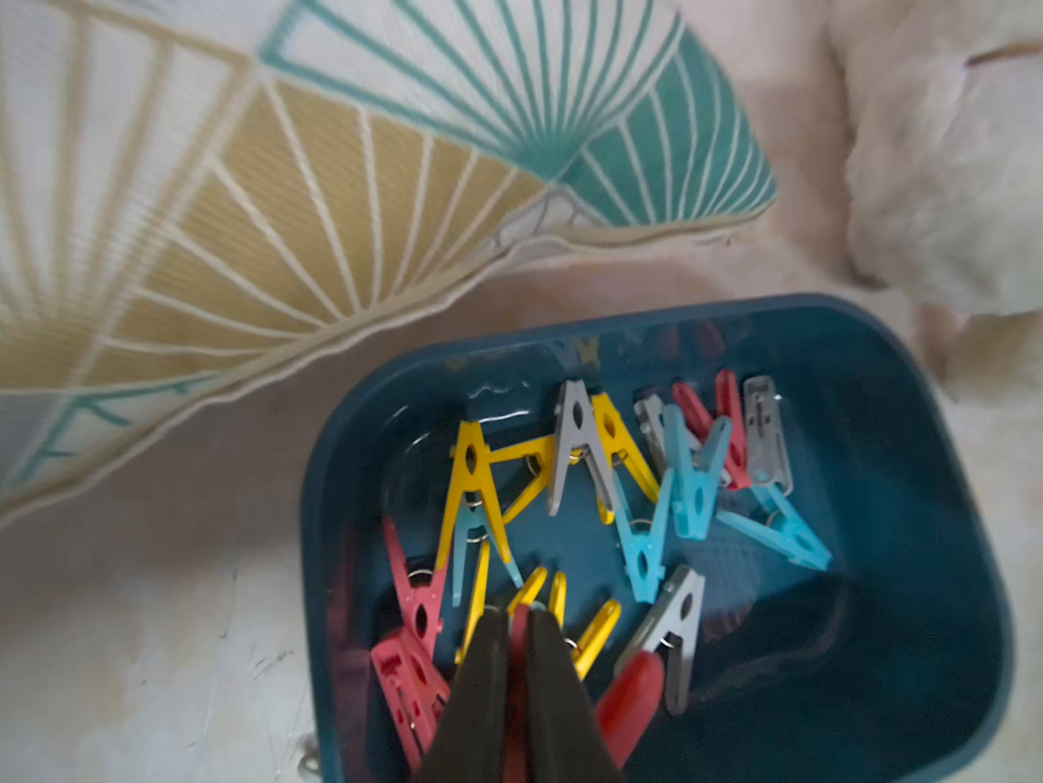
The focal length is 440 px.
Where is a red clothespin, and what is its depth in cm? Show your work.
Position in the image: (417, 599)
Opposite edges: (395, 591), (445, 580)
Size in pixels = √((445 - 395)² + (591 - 580)²) = 51 px
Physical size ≈ 2.1 cm
Distance = focal length × physical size / size in pixels = 440 × 2.1 / 51 = 18.1 cm
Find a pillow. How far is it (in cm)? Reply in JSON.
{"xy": [195, 188], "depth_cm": 8.7}
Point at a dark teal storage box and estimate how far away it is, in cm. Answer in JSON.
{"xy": [856, 683], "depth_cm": 19.2}
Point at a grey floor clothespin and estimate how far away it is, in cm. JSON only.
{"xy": [669, 626], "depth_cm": 19.4}
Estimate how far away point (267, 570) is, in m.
0.19
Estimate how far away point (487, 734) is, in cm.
6.2
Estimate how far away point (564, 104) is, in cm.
11.2
